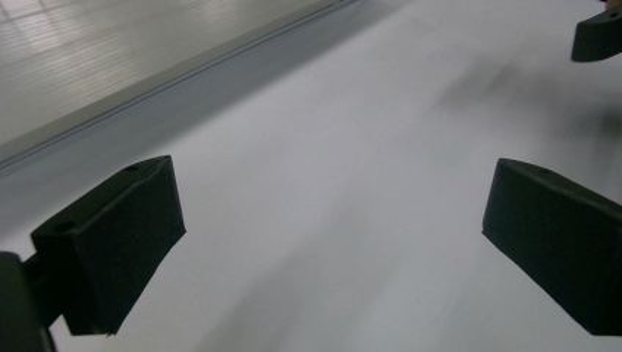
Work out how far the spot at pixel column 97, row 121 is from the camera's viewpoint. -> roughly 19.7 cm
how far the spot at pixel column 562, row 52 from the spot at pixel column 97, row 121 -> roughly 41.6 cm
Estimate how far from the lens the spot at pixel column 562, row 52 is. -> roughly 31.9 cm
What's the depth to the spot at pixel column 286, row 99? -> roughly 23.3 cm
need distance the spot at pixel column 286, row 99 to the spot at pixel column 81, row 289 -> roughly 19.1 cm
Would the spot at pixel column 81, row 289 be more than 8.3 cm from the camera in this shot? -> no
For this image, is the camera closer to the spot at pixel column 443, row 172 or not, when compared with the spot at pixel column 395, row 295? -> no
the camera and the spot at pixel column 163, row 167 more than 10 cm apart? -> no
